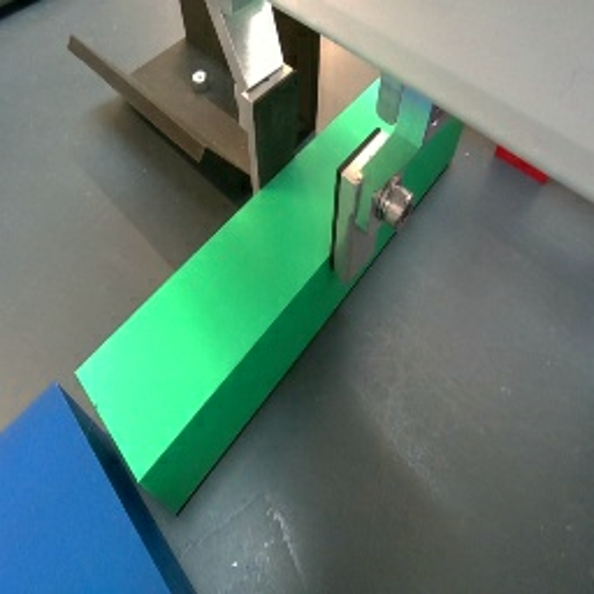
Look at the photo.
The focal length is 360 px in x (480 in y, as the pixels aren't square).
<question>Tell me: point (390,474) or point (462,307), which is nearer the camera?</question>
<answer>point (390,474)</answer>
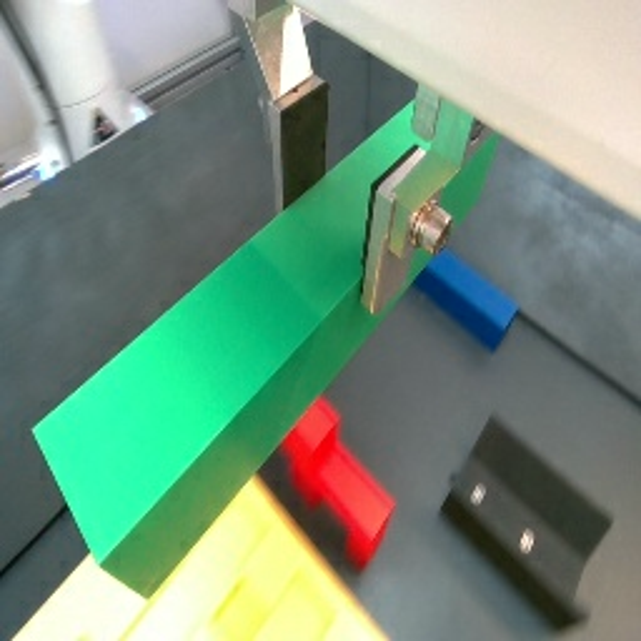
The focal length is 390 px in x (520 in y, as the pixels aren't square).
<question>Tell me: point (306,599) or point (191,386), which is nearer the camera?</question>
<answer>point (191,386)</answer>
